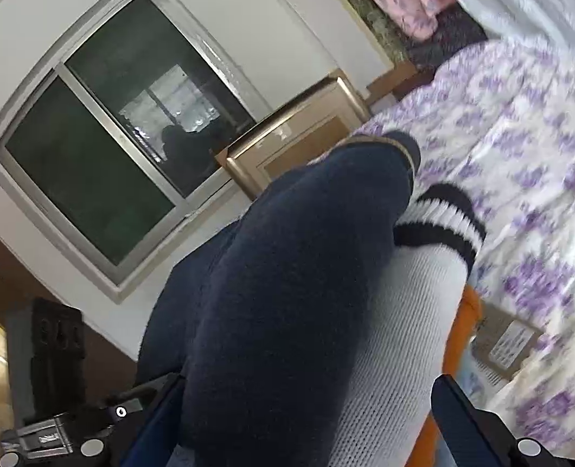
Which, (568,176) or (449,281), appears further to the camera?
(568,176)

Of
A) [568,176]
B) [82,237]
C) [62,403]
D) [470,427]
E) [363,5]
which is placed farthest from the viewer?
[82,237]

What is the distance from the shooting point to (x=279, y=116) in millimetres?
1348

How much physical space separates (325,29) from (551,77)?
102.2cm

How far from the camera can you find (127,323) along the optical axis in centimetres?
154.8

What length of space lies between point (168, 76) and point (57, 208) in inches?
32.60

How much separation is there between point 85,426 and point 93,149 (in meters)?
1.548

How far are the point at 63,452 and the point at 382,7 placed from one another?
58.55 inches

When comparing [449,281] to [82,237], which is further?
[82,237]

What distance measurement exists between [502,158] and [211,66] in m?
1.301

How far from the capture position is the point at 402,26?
1083 mm

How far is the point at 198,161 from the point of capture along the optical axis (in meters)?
1.491

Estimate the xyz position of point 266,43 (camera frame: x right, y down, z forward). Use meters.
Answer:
(-0.104, -0.815, 1.255)

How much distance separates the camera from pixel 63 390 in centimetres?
16.7

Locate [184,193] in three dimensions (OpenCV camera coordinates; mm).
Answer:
(-484, -199, 1524)

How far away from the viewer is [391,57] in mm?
1316

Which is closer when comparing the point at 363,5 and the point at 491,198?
the point at 491,198

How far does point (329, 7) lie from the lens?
46.88 inches

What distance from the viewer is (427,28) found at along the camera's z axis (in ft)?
3.202

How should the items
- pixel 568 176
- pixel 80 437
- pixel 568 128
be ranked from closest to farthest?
pixel 80 437, pixel 568 176, pixel 568 128

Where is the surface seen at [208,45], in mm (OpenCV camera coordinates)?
(-353, -829, 1262)

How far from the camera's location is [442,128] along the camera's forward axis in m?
0.549

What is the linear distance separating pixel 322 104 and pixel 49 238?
1.405m
